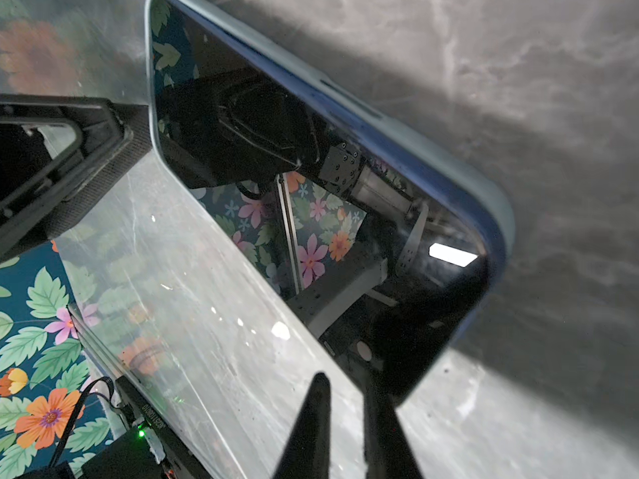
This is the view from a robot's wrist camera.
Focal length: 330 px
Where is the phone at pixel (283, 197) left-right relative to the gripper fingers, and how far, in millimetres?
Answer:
About 19 millimetres to the left, I think.
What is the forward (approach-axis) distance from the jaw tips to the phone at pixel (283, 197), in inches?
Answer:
Something like 1.7 inches.
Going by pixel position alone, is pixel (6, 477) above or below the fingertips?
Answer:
In the picture, pixel (6, 477) is below the fingertips.
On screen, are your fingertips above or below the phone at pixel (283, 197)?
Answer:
The fingertips appear below the phone at pixel (283, 197) in the picture.
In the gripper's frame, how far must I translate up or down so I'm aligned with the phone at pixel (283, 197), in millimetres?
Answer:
Shift 34 millimetres up.
